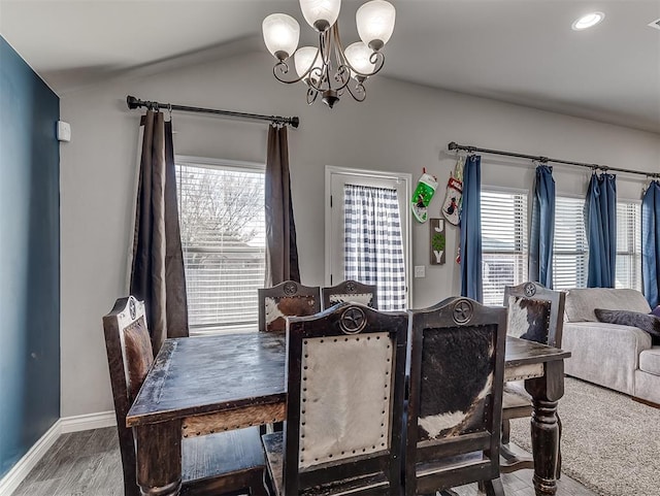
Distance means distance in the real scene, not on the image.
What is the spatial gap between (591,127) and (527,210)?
1.60 meters

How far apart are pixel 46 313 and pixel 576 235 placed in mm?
5520

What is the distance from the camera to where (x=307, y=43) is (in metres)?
2.96

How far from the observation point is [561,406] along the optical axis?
2977 mm

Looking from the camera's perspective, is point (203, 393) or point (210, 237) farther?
point (210, 237)

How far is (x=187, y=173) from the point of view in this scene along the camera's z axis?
9.58ft

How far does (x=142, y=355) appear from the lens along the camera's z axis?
1601mm

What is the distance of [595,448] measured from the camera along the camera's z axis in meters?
2.33

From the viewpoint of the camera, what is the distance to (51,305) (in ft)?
8.14

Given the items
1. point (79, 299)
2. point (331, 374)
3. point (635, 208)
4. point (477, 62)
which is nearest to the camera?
point (331, 374)

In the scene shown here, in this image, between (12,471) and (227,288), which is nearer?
(12,471)

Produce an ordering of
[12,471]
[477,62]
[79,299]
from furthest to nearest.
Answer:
1. [477,62]
2. [79,299]
3. [12,471]

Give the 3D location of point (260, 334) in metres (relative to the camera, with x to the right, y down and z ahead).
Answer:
(-0.42, 0.52, 2.16)

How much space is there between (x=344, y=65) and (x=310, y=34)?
1070 mm

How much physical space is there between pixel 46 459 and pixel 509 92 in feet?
16.6

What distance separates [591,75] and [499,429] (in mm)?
3664

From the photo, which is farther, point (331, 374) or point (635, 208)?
point (635, 208)

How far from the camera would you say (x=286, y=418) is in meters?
1.17

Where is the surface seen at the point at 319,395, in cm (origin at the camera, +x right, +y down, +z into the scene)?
(-4, 50, 120)

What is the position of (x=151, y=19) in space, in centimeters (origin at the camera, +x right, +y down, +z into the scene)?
(-108, -138, 215)

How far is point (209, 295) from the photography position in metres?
2.98

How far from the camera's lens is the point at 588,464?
84.4 inches

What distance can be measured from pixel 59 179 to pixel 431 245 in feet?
10.7
